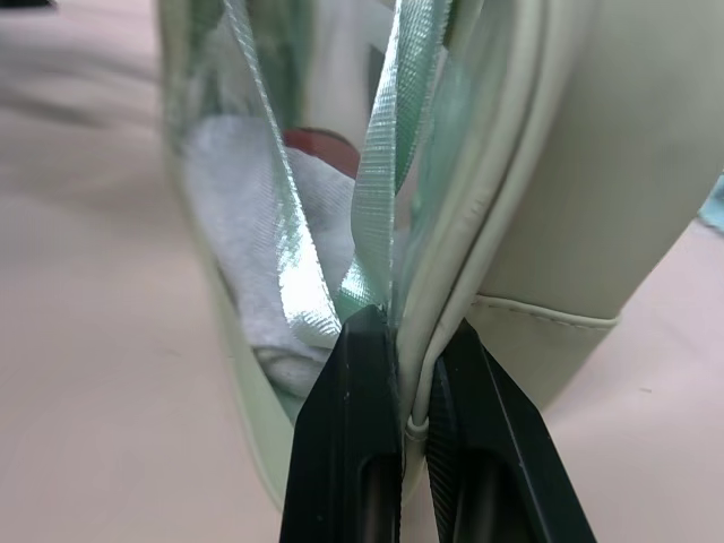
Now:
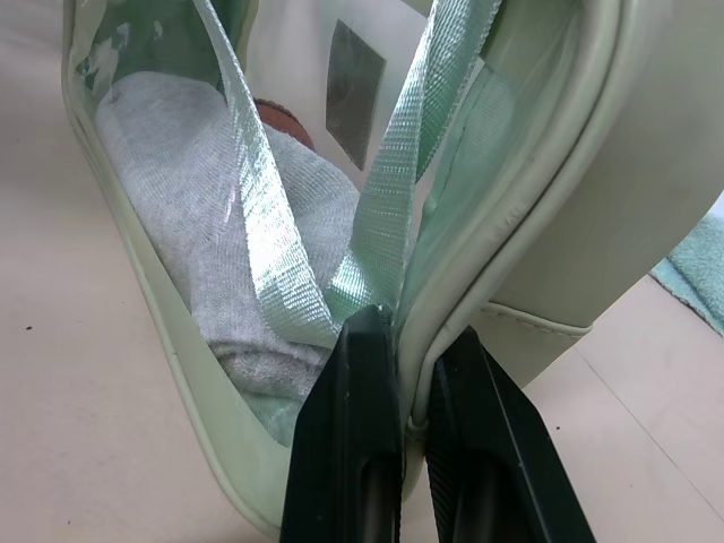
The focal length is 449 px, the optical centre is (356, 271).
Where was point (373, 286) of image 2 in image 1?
moved
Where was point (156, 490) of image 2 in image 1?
hidden
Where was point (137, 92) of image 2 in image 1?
[217, 134]
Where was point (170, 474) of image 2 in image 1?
hidden
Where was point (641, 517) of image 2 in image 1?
out of view
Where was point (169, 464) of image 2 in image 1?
hidden
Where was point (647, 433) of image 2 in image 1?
out of view
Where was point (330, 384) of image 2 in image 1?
on the gripper
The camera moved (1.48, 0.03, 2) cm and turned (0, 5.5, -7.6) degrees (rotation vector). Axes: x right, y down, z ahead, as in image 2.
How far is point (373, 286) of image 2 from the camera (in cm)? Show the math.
In image 1: it moved, so can't triangulate
Depth by eye ~ 9.6 cm
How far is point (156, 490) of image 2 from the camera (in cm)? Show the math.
In image 1: hidden, so can't triangulate
Depth by eye ~ 12.2 cm
